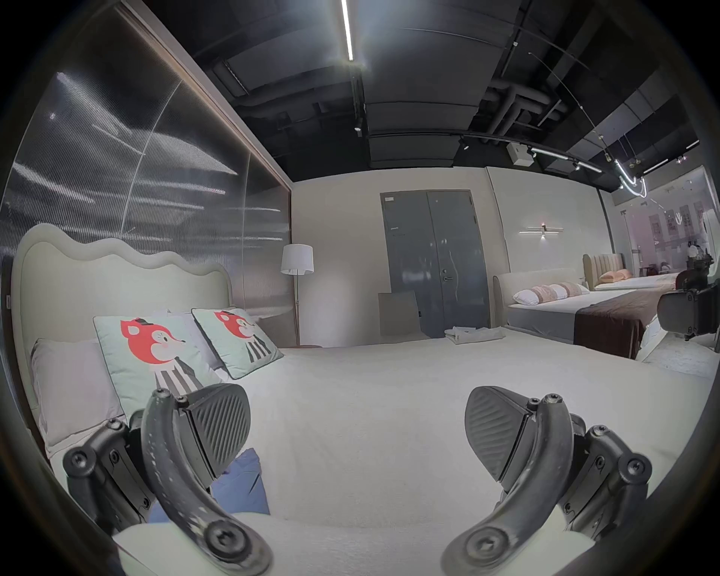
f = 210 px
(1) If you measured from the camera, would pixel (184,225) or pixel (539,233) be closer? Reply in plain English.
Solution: Pixel (184,225), it seems.
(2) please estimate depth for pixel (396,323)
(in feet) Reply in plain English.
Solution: It's roughly 6.5ft from the lens.
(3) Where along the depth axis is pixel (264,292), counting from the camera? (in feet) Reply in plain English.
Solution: Roughly 7.1ft.
